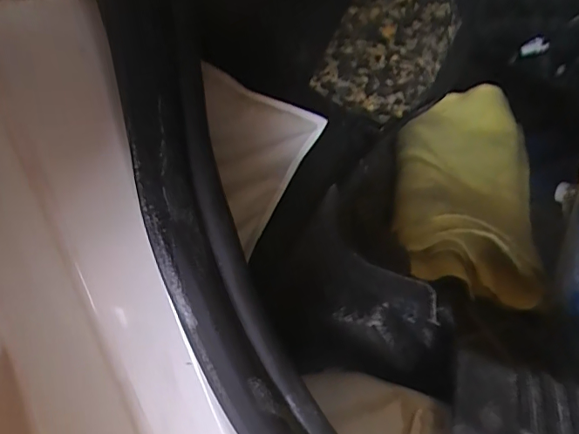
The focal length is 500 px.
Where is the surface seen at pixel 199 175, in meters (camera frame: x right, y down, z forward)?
(-0.031, -0.014, 0.172)

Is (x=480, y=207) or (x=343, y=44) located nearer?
(x=343, y=44)

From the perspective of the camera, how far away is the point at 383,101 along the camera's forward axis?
13.86 inches

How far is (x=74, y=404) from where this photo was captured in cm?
18.8

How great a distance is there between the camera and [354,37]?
13.78 inches

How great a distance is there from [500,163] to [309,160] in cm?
23.6

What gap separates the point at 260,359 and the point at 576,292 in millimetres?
195

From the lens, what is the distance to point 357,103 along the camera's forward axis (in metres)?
0.352

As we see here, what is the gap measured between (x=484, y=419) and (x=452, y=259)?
0.192 metres

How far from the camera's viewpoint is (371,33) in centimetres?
34.5

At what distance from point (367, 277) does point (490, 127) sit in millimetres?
378

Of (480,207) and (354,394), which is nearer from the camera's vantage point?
(354,394)

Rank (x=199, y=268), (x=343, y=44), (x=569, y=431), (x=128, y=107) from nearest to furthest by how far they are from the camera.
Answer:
(x=128, y=107)
(x=199, y=268)
(x=569, y=431)
(x=343, y=44)

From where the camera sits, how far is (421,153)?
19.36 inches

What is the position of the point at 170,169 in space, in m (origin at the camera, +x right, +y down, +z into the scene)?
(-0.038, -0.015, 0.159)

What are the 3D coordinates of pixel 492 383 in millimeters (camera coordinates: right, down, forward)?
(85, 70, 210)

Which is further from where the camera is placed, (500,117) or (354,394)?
(500,117)

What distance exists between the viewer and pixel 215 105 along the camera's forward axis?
1.022 ft

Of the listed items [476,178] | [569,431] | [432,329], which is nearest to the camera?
[569,431]

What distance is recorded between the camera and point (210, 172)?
0.179m

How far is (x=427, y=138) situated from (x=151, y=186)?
0.428m

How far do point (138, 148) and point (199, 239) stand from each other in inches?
1.48

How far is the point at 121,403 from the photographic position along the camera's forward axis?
0.639 ft
